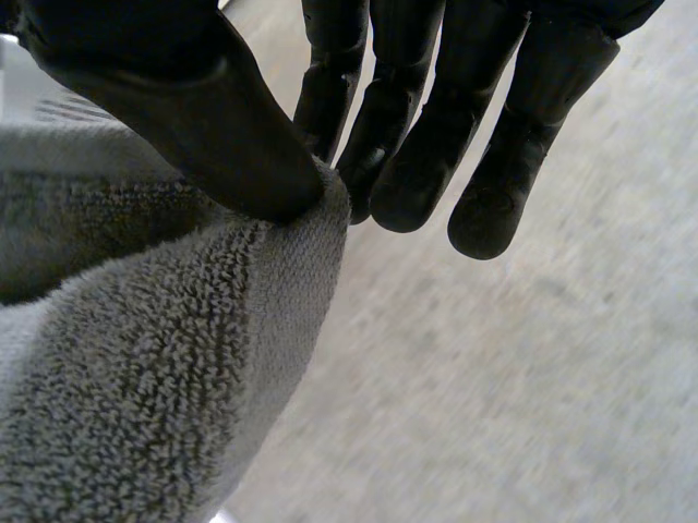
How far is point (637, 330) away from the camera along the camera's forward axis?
1.879 ft

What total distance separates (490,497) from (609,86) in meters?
0.64

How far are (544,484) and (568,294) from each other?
0.25 m

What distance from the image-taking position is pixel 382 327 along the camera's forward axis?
66.0 centimetres

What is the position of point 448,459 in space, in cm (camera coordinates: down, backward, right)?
(27.6, -58.6, 14.2)

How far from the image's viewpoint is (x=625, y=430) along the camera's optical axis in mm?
545

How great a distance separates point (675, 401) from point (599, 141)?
1.250 feet

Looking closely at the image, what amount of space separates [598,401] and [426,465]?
0.797 ft

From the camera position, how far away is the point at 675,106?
2.095 feet

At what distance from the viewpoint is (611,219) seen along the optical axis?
0.62m

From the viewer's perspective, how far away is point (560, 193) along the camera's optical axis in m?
0.65

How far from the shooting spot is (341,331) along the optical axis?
26.52 inches

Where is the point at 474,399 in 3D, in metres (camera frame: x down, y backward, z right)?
(0.198, -0.599, 0.181)

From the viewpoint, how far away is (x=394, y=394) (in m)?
0.63

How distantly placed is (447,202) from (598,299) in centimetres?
25.9

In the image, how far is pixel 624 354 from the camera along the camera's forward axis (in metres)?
0.57

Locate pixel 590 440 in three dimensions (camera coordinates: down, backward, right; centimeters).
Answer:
(23.7, -55.1, 31.8)

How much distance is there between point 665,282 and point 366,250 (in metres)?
0.42
